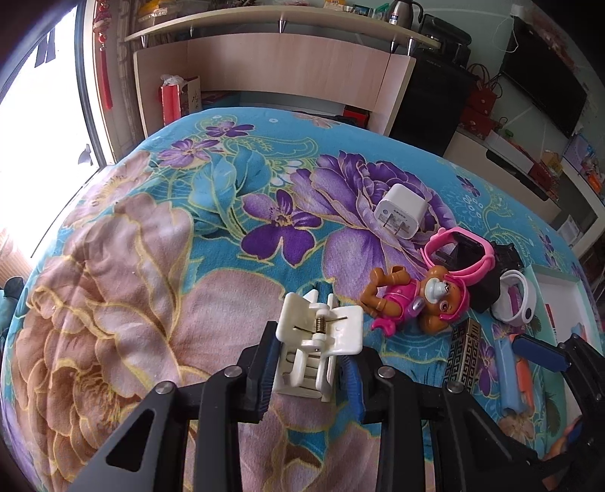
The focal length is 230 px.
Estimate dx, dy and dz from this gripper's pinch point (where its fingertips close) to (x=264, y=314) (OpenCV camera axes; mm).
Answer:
(-25, -6, 4)

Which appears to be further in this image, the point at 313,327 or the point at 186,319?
the point at 186,319

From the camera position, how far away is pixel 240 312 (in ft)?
0.433

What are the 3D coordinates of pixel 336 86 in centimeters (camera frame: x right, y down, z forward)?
(16.6, -101.2, 100.7)

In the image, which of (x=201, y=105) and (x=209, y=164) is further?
(x=201, y=105)

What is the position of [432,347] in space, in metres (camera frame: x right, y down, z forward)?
(0.089, 0.057, 0.140)

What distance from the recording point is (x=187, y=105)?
84.9 cm

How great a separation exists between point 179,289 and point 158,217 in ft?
0.217

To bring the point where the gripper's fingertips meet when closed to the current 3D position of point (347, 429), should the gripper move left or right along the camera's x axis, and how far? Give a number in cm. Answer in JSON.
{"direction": "right", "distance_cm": 2.3}

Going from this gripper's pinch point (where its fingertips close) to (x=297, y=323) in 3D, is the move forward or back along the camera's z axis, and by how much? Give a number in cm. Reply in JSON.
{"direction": "back", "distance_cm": 4.0}

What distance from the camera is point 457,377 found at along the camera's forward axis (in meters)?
0.112

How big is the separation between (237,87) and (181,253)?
1462 millimetres

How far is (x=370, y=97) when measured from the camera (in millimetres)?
1028

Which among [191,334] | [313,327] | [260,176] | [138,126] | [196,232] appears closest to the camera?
[313,327]

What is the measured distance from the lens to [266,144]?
0.818ft

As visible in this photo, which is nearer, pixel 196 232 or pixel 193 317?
pixel 193 317

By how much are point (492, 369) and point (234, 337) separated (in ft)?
0.655

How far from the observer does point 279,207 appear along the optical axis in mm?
185

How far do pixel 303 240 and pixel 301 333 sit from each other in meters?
0.094

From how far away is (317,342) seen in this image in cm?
8.7

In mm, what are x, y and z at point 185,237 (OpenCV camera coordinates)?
(-86, -21, 147)

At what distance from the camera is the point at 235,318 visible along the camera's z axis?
0.130 meters

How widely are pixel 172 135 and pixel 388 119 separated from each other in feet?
2.786

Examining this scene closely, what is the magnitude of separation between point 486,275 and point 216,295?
0.208 metres

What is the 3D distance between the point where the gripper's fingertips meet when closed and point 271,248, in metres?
0.063

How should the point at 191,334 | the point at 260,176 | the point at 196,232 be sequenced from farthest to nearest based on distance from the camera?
1. the point at 260,176
2. the point at 196,232
3. the point at 191,334

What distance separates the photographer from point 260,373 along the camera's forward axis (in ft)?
0.245
